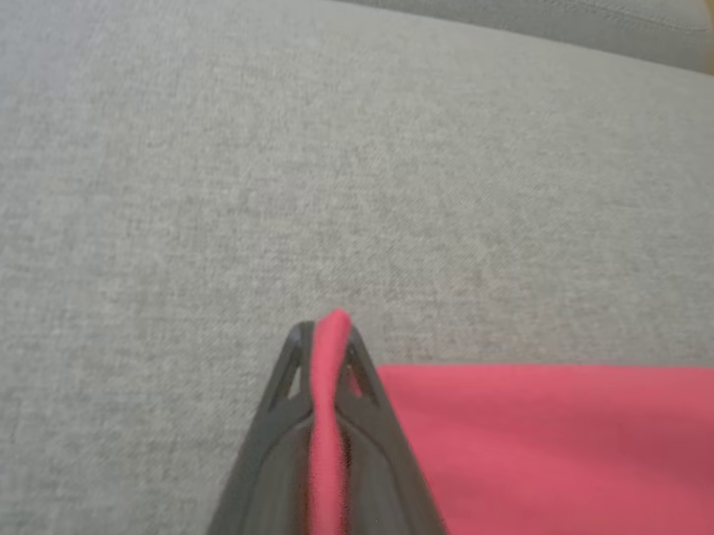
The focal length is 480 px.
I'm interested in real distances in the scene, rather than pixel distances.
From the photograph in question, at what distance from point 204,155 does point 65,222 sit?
4.3 cm

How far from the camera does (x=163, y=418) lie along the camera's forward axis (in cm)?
9.5

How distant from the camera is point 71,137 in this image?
0.435 ft

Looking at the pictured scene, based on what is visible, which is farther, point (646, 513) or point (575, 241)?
point (575, 241)

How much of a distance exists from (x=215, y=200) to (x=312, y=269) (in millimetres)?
34

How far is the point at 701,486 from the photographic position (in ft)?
0.348

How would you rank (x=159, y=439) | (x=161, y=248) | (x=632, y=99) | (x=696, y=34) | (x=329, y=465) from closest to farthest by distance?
(x=329, y=465) → (x=159, y=439) → (x=161, y=248) → (x=632, y=99) → (x=696, y=34)

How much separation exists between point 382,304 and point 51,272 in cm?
8.1

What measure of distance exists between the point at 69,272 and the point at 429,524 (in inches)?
3.79

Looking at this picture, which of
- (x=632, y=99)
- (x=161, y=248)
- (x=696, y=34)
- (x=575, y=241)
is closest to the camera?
(x=161, y=248)

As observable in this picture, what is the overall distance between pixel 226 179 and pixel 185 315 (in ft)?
0.151

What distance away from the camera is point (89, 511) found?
3.23 inches

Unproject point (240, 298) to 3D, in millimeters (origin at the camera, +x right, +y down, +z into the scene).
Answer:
(-28, 8, 115)

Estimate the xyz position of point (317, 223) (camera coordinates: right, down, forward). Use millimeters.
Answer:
(-11, -12, 134)

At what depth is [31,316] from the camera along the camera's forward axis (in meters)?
0.100

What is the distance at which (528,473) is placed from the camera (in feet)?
0.331

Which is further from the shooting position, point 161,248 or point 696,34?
point 696,34

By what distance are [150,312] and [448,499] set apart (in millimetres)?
76

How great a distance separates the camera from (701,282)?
0.160 m

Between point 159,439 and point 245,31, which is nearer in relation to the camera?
point 159,439

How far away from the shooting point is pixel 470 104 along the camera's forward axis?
7.50 inches

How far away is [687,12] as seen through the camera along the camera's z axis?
17.63 inches

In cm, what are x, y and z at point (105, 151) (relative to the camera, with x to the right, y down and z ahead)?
(-7.2, -3.3, 13.2)
